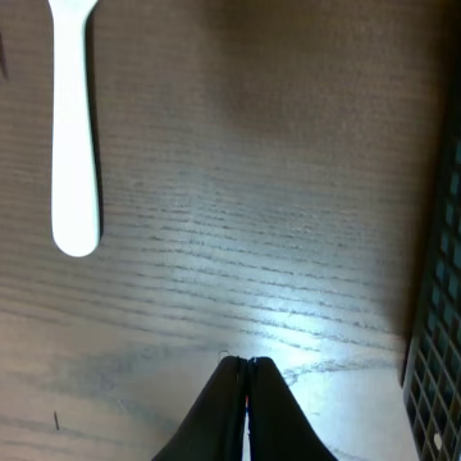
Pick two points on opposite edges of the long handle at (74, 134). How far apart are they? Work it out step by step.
Physical size ≈ 1.7 cm
Edge pixels: (53, 134), (90, 134)
Size in the image = 90 - 53 = 37 px
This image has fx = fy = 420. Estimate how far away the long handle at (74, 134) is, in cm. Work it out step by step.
Distance = focal length · physical size / size in the image = 420 · 1.7 / 37 = 19.3 cm
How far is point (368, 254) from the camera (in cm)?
19.9
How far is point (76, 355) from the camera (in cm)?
22.6
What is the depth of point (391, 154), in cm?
18.3
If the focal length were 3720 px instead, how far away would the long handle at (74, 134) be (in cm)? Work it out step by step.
Distance = focal length · physical size / size in the image = 3720 · 1.7 / 37 = 170.9 cm
